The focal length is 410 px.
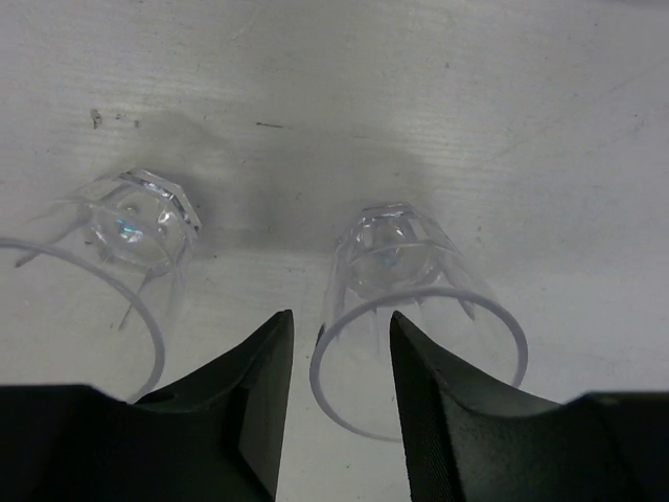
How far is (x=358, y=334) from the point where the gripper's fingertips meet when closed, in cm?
6.0

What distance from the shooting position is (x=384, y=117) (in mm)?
150

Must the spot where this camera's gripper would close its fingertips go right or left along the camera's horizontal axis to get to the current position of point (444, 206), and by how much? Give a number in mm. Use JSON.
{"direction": "right", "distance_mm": 43}

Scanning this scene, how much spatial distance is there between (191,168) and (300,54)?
60 mm

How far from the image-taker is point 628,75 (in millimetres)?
143

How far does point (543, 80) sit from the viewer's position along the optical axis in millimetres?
144

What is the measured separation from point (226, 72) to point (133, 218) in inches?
2.62

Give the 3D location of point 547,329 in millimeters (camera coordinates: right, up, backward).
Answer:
(103, -37, -206)

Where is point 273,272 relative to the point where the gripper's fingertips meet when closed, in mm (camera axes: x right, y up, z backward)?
(-30, 11, -36)

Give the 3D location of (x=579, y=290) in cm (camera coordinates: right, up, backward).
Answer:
(11.2, -1.5, -19.3)

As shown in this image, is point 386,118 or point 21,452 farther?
point 386,118

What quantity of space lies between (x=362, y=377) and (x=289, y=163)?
12.3 centimetres

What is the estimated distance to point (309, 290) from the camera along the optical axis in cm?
19.1

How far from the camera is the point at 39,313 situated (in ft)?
0.639

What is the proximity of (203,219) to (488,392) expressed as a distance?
0.133m

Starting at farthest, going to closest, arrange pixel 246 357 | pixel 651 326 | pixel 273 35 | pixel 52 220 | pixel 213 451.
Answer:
pixel 651 326 → pixel 52 220 → pixel 273 35 → pixel 246 357 → pixel 213 451

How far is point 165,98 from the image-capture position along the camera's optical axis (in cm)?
14.5

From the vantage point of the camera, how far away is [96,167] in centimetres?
15.8

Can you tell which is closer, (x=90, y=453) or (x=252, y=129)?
(x=90, y=453)

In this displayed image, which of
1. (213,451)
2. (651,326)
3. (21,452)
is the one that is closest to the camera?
(21,452)

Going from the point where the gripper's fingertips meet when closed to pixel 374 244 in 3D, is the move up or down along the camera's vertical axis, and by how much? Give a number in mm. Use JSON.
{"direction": "up", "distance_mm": 23}

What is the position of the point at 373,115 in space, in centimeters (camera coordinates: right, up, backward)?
(1.1, 5.2, -14.9)

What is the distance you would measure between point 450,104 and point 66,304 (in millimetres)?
192

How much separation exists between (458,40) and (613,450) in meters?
0.138

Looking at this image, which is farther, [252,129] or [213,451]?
[252,129]

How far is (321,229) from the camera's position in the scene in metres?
0.174

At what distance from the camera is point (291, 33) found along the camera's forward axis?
5.31 inches
